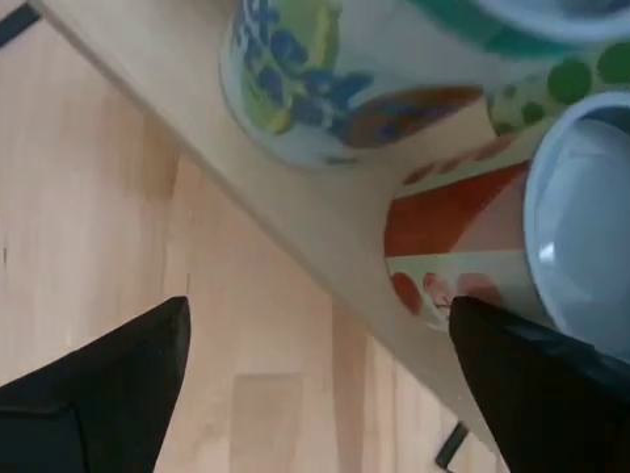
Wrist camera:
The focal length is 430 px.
Find the distance between the red-and-white can @ [553, 237] and the camera. (in inches) Number only. -> 4.0
Which is at less depth: the spot at pixel [113, 139] or the spot at pixel [461, 346]? -> spot at pixel [461, 346]
What is the true 3D distance from the spot at pixel [113, 139] to the red-and-white can @ [553, 237], in inches? Number only. -> 9.4
What's the depth of the spot at pixel [551, 22] in this frame, in inches? Number only. -> 2.6
